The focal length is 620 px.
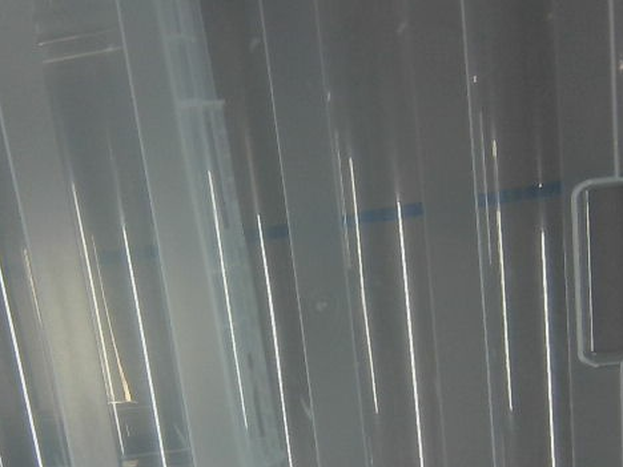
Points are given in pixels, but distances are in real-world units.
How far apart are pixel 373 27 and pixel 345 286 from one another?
0.618 ft

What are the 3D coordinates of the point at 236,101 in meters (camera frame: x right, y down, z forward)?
(-0.054, -0.095, 0.451)

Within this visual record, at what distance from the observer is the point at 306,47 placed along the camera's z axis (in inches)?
17.57

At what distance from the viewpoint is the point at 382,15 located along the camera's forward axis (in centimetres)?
44.3

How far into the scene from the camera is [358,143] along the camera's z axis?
0.456 m

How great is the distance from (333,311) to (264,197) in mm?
102

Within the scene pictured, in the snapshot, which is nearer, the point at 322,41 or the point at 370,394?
the point at 322,41

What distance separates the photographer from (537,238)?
1.527 feet

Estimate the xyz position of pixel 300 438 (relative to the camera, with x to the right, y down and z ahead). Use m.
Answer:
(-0.009, 0.164, 0.488)

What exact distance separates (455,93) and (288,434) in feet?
0.954

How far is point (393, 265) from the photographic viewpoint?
18.45 inches

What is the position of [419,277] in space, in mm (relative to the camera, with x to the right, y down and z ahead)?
(83, 34, 470)

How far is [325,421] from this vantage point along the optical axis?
0.486 meters

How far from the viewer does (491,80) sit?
0.449m

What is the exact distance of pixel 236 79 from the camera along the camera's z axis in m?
0.449

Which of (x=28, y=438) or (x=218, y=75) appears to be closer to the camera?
(x=218, y=75)

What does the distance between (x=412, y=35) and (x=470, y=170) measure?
0.105 meters

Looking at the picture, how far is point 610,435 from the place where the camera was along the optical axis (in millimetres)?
488

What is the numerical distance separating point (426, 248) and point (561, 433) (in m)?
0.188

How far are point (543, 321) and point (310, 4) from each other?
0.292 m
